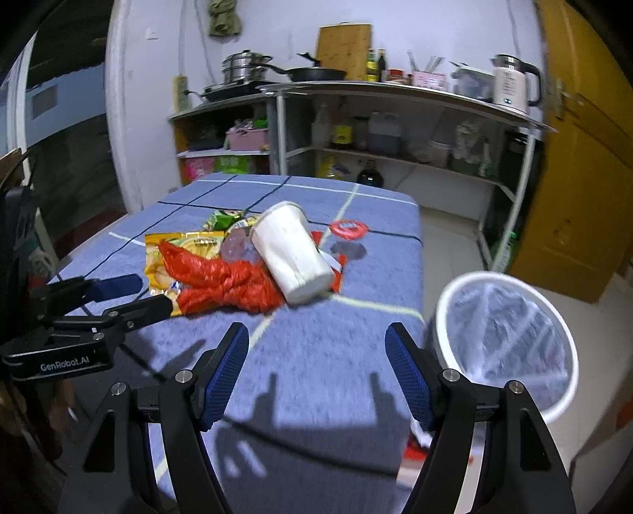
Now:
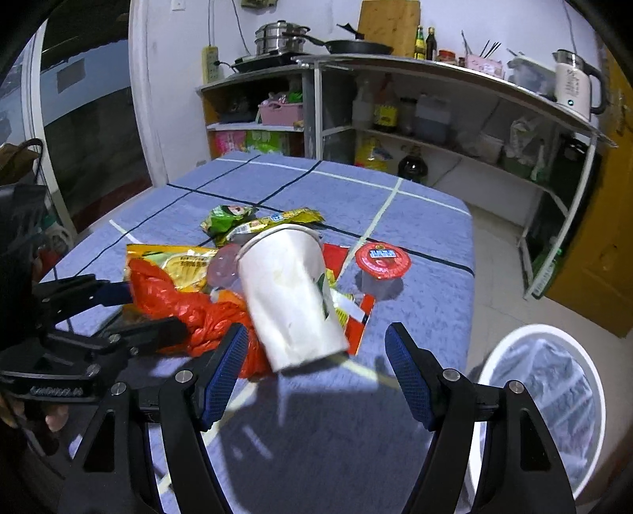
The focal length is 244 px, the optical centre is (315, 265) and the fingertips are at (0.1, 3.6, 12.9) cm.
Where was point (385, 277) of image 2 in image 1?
[352, 237]
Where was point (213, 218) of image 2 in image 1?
[217, 216]
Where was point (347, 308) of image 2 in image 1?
[329, 261]
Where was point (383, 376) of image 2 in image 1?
[363, 302]
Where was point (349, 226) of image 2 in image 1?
[321, 219]
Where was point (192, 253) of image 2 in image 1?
[202, 237]
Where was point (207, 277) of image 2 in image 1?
[220, 253]
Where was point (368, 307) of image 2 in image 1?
[343, 261]
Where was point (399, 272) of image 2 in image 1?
[361, 233]
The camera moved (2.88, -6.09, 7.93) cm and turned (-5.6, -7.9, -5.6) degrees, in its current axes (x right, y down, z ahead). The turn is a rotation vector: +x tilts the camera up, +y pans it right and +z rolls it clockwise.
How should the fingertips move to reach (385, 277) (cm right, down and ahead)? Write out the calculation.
Same point in image 1: (352, 237)
Lens distortion: small
Corrected for the turn = (352, 237) rotated by (5.6, 7.9, 5.6) degrees = (392, 217)
Shift in y = 217 − 277 = -60 px
Pixels from centre = 217 − 265 = -48 px
Depth = (focal length × move down − pixels from centre × move ahead) / shift = (244 × (-6.09) − (-48) × 7.93) / (-60) = (-1485.96 − (-380.64)) / (-60) = -1105.32 / (-60) = 18.4 cm
Right of the camera ≈ 5.5 cm
Down from the camera ≈ 0.9 cm
Offset = (right, down, depth) − fingertips = (5.5, 0.9, 18.4) − (0.1, 3.6, 12.9) = (5.4, -2.7, 5.5) cm
Would closing now pinch that exact spot? no
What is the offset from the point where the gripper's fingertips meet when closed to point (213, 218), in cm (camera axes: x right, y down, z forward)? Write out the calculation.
Same point in image 1: (217, 216)
Lens distortion: small
Corrected for the turn = (217, 216) rotated by (5.6, 7.9, 5.6) degrees = (258, 186)
Shift in x = 258 − 213 = 45 px
Pixels from centre = 258 − 315 = -57 px
Depth = (focal length × move right − pixels from centre × move ahead) / shift = (244 × 2.88 − (-57) × 7.93) / 45 = (702.72 − (-452.01)) / 45 = 1154.73 / 45 = 25.7 cm
Right of the camera ≈ -11.6 cm
Down from the camera ≈ -5.4 cm
Offset = (right, down, depth) − fingertips = (-11.6, -5.4, 25.7) − (0.1, 3.6, 12.9) = (-11.7, -9.0, 12.8) cm
Would closing now pinch that exact spot? no
